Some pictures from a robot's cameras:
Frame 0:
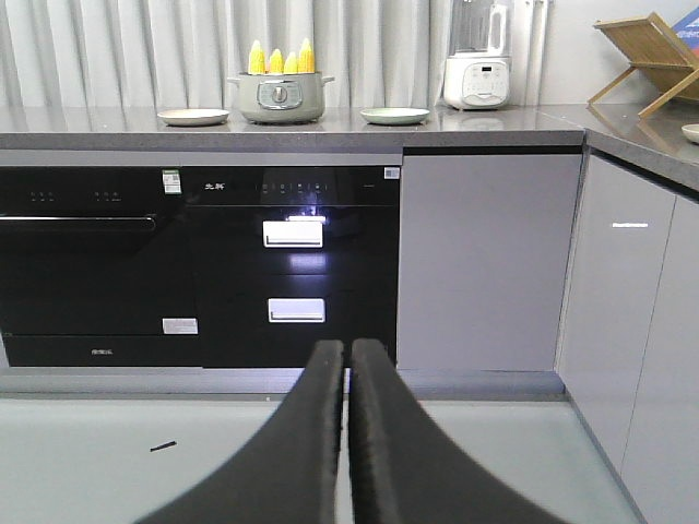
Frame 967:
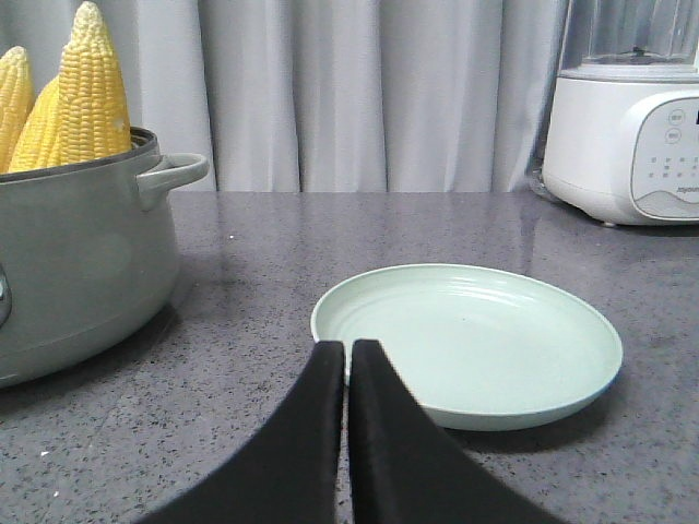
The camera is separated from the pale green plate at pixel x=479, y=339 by 0.38 m.
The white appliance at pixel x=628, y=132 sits 0.58 m from the camera.
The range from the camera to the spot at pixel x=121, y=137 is 0.39 m.
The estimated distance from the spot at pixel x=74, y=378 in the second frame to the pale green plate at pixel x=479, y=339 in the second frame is 0.27 m.
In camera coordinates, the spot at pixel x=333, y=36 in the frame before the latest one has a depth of 1.91 m.
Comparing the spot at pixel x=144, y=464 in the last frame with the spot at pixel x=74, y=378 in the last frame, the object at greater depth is the spot at pixel x=74, y=378 in the last frame.
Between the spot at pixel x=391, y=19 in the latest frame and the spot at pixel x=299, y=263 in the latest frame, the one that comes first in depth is the spot at pixel x=299, y=263 in the latest frame.
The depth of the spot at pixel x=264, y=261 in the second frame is 0.54 m.
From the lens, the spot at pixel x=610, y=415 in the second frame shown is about 0.31 m away.
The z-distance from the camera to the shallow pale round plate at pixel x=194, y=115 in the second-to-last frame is 1.59 m.
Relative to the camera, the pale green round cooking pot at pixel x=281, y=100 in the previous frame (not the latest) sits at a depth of 1.45 m.
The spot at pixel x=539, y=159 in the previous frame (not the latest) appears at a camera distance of 1.41 m.
